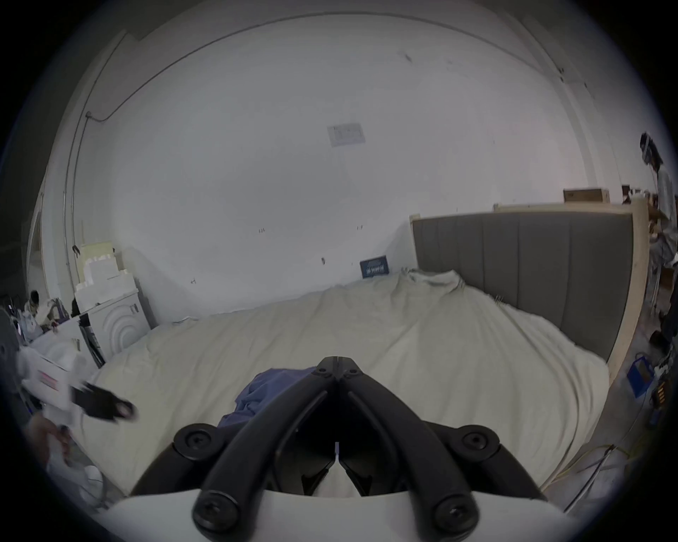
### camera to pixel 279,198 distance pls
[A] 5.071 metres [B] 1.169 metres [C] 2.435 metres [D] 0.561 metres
B

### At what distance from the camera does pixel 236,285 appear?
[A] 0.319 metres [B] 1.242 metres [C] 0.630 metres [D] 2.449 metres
B

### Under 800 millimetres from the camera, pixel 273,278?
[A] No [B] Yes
A

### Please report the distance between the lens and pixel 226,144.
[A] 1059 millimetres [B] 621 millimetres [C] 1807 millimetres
A

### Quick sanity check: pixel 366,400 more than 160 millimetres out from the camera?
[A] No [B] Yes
A

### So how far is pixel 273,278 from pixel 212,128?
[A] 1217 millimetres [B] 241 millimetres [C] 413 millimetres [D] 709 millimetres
A

